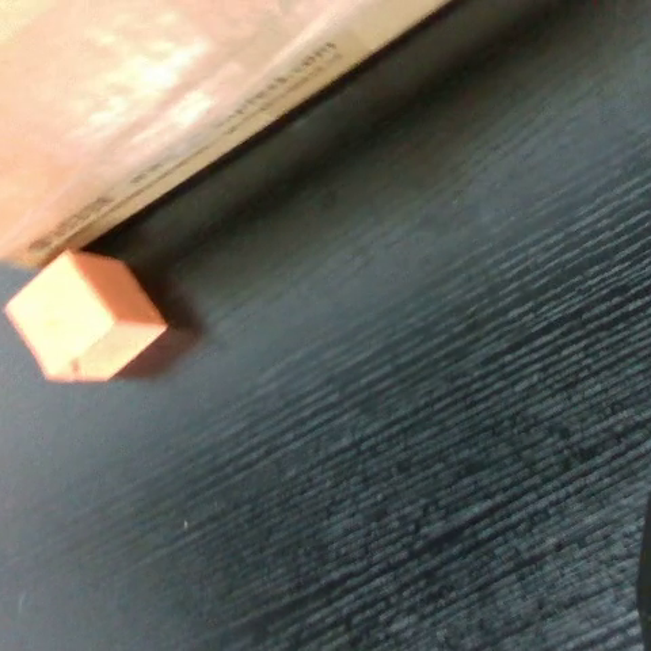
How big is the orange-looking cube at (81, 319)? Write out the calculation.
Actual span ≈ 5.0 cm
Opposite edges: (33, 356), (135, 280)
Span in pixels = √((135 - 33)² + (356 - 280)²) = 127 px
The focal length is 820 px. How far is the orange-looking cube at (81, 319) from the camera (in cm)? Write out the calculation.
Depth = focal length × actual span / span in pixels = 820 × 5.0 / 127 = 32.3 cm
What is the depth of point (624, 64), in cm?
28.9
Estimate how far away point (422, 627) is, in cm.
29.8
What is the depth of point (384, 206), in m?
0.313
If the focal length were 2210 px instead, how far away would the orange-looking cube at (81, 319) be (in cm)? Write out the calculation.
Depth = focal length × actual span / span in pixels = 2210 × 5.0 / 127 = 87.0 cm
